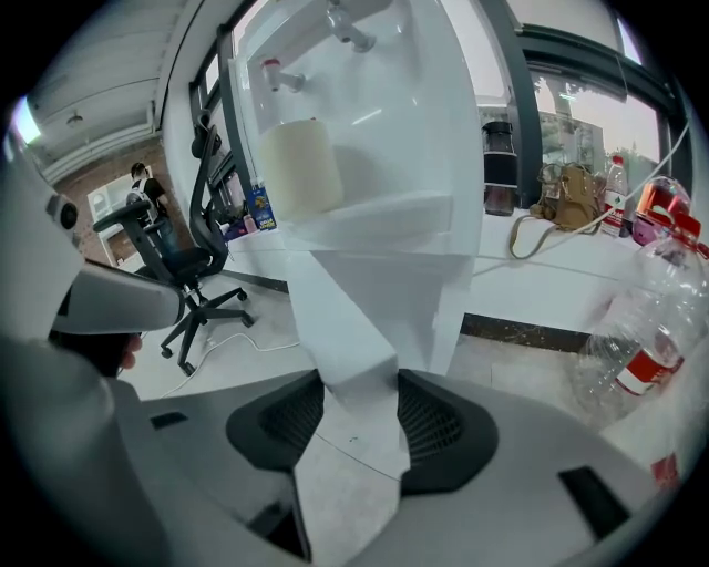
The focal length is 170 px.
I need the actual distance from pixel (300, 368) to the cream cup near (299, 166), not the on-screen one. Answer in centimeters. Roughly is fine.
59 cm
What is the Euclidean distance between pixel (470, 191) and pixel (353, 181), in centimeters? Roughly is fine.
13 cm
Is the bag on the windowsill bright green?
No, the bag on the windowsill is brown.
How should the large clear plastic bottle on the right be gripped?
Gently, so it doesn't crush.
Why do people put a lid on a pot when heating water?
To trap heat so it boils faster.
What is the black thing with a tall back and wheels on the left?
It is an office chair.
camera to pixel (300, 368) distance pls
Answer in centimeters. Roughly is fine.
54 cm
